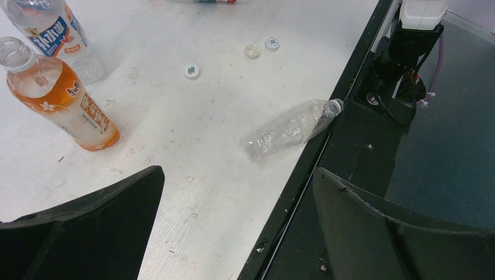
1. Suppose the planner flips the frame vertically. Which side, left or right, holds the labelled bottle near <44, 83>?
Left.
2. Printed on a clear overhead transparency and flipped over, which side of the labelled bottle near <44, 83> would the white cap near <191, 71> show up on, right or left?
Left.
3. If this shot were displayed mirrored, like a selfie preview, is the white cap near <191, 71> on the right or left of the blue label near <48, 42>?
Left.
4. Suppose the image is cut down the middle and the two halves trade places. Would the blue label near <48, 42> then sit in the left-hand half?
No.
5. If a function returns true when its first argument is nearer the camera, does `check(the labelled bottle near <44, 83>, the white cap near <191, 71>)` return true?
Yes.
